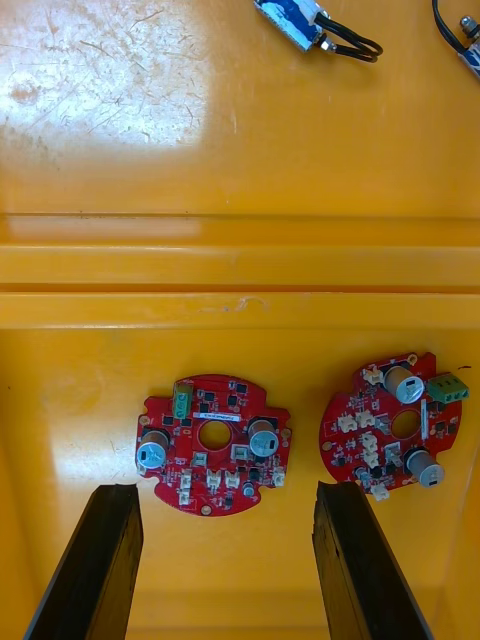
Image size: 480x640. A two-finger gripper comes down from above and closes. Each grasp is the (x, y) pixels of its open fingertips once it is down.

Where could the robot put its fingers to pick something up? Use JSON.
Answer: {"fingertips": [[259, 510], [272, 404]]}

